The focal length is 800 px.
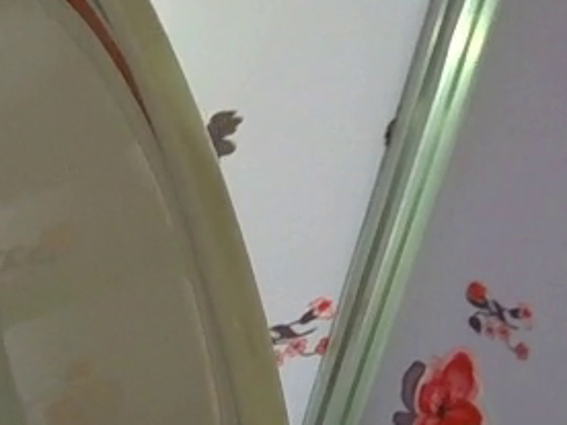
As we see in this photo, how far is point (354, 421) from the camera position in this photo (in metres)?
0.734

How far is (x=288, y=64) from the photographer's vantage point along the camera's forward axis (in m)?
0.543

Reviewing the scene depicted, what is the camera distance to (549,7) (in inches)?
20.97

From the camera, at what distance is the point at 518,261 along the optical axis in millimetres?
572

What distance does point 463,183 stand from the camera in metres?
0.609

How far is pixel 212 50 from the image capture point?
1.670 ft

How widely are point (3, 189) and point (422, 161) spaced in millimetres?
466

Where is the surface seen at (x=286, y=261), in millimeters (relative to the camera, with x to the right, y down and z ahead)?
(2, 39, 637)

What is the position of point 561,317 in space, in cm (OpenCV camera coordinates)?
(18.9, 7.1, 54.3)

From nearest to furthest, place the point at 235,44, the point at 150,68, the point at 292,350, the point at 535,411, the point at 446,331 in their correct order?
the point at 150,68, the point at 235,44, the point at 535,411, the point at 446,331, the point at 292,350

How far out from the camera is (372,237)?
0.655 metres

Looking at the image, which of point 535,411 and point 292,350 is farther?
point 292,350

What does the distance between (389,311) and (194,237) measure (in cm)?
61.5

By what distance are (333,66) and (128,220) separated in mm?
433

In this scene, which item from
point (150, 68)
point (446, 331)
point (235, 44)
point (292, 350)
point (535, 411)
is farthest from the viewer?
point (292, 350)

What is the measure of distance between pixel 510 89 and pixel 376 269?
0.182m

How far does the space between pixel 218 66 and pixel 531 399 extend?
319 mm

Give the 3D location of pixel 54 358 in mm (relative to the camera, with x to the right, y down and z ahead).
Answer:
(-52, 33, 181)

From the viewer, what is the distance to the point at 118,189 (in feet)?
0.482

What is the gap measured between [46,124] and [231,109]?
15.11 inches

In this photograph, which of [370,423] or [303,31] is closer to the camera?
[303,31]

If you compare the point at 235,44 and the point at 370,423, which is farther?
the point at 370,423

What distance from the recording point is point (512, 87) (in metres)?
0.563
